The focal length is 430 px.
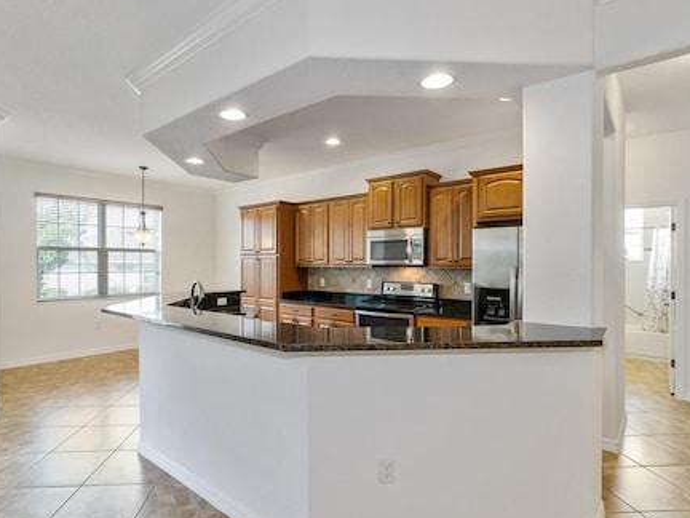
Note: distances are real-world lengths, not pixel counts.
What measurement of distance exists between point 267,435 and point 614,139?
10.2 feet

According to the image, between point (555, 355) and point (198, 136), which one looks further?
point (198, 136)

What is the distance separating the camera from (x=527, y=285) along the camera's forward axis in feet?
7.46

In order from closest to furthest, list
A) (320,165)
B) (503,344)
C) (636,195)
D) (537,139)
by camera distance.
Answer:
(503,344) < (537,139) < (636,195) < (320,165)

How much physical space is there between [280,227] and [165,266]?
2319mm

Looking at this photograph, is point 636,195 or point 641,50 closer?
point 641,50

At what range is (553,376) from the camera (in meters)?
2.01

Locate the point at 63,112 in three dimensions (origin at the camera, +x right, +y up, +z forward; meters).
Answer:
(-2.49, 1.29, 3.68)

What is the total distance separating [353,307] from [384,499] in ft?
10.5

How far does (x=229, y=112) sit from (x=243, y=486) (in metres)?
2.08

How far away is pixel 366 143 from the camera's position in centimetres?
474

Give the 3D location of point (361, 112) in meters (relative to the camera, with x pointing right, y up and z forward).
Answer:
(0.13, 1.25, 3.72)

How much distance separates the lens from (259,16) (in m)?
2.05

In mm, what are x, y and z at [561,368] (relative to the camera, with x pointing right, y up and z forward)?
(984, -502, 2014)

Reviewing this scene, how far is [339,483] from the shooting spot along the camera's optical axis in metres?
1.93

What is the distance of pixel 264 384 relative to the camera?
211 cm

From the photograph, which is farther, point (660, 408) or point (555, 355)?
point (660, 408)

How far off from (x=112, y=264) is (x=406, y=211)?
455 centimetres

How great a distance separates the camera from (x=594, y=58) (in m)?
2.09

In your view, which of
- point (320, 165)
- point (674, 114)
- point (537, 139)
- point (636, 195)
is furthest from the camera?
point (320, 165)

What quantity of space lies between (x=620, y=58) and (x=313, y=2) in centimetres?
144

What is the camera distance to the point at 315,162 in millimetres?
5611

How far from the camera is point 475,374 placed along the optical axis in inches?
77.7
